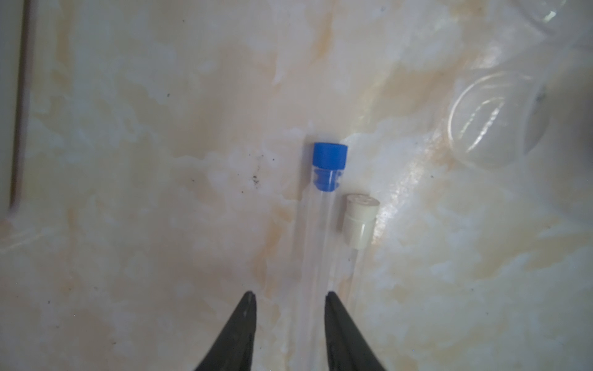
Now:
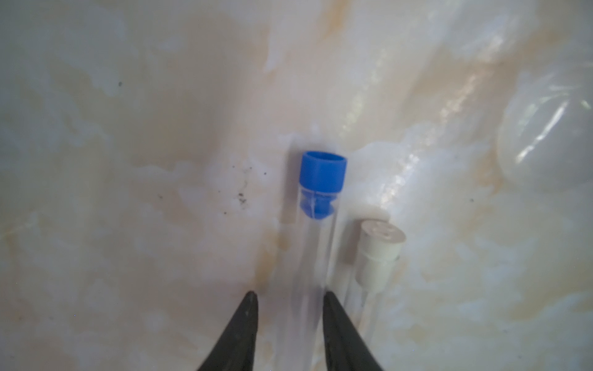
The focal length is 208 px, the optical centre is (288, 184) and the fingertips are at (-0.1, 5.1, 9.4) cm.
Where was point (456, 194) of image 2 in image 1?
[419, 172]
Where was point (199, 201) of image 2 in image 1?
[222, 183]
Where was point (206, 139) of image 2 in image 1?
[229, 135]
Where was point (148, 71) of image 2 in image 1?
[189, 85]
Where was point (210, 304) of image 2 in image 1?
[228, 270]
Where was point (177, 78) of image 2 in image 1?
[210, 90]
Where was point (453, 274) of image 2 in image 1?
[423, 239]
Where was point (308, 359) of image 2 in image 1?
[308, 320]
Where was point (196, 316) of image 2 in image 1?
[217, 282]
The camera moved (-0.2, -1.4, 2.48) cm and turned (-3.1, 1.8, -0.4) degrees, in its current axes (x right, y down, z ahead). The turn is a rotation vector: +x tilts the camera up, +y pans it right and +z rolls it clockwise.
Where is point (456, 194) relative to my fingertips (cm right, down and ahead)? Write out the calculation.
In image 1: (419, 172)
Lens distortion: small
With the camera's turn undone = (419, 172) rotated by (3.1, -1.8, 0.4) degrees = (411, 162)
Disparity in x = 411 - 456 = -45 px
Pixels from centre = 411 - 288 = 123 px
Depth = (focal length × move right - pixels from centre × move ahead) / disparity = (208 × (-0.2) - 123 × 2.48) / (-45) = (-41.6 - 305.04) / (-45) = -346.64 / (-45) = 7.7 cm
Right of the camera = (x - centre x) × depth / focal length = (456 - 288) × 7.7 / 208 = 6.2 cm
Down from the camera = (y - centre y) × depth / focal length = (194 - 184) × 7.7 / 208 = 0.4 cm
Offset = (right, down, depth) - fingertips = (6.2, 0.4, 7.7) - (-0.1, 5.1, 9.4) = (6.3, -4.7, -1.7) cm
Would the fingertips close on that exact spot? no
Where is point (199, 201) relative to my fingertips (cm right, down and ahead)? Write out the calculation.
In image 1: (222, 183)
Lens distortion: small
With the camera's turn undone = (222, 183) rotated by (3.1, -1.8, 0.4) degrees = (215, 171)
Disparity in y = 171 - 201 = -30 px
Pixels from centre = 171 - 184 = -13 px
Depth = (focal length × move down - pixels from centre × move ahead) / disparity = (208 × (-1.4) - (-13) × 2.48) / (-30) = (-291.2 - (-32.24)) / (-30) = -258.96 / (-30) = 8.6 cm
Right of the camera = (x - centre x) × depth / focal length = (199 - 288) × 8.6 / 208 = -3.7 cm
Down from the camera = (y - centre y) × depth / focal length = (201 - 184) × 8.6 / 208 = 0.7 cm
Offset = (right, down, depth) - fingertips = (-3.7, 0.7, 8.6) - (-0.1, 5.1, 9.4) = (-3.6, -4.4, -0.8) cm
Would the fingertips close on that exact spot? no
